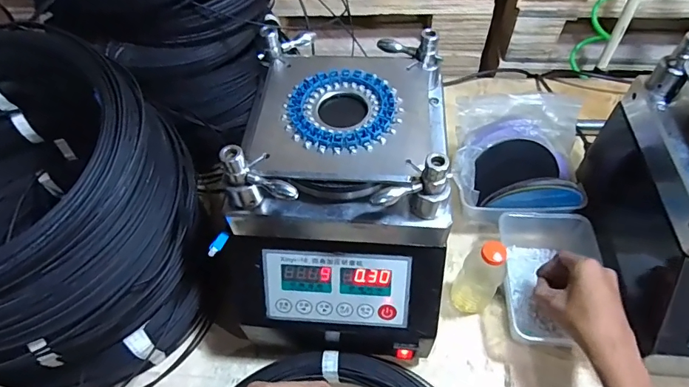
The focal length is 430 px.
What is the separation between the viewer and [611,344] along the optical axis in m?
0.42

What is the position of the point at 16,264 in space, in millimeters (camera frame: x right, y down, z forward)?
(-249, 54, 329)

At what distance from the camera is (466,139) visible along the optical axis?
2.071ft

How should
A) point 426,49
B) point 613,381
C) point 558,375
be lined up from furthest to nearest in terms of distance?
point 558,375, point 426,49, point 613,381

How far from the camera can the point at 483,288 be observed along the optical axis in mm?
543

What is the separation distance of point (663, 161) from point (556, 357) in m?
0.27

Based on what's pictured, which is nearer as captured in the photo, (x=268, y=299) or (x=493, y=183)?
(x=268, y=299)

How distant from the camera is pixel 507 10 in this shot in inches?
35.71

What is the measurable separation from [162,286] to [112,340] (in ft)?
0.25

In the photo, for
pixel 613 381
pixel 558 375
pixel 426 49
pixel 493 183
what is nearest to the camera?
pixel 613 381

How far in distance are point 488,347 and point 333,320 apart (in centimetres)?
22.9

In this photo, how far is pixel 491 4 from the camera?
856 millimetres

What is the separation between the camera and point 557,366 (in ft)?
1.77

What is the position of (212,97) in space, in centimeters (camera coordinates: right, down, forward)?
(-19.8, -14.4, 65.0)

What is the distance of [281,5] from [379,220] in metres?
0.69

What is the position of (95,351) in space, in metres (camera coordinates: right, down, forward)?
(-0.265, 0.169, 0.460)

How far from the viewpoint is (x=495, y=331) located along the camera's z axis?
1.861 ft

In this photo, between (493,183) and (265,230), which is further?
(493,183)

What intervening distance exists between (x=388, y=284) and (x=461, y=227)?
0.26 m

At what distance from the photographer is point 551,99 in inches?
23.83

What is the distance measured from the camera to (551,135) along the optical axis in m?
0.62

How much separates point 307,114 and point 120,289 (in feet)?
0.80

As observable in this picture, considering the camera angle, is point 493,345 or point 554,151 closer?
point 493,345
